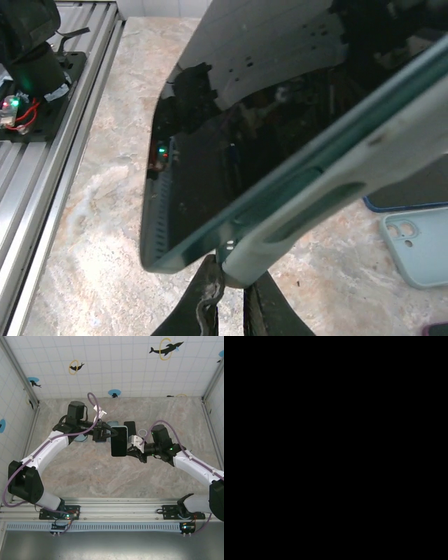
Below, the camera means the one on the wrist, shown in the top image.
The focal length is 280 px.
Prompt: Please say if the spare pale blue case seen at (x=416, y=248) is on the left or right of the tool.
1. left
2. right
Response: 2

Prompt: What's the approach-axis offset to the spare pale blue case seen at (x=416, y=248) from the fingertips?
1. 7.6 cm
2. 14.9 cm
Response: 2

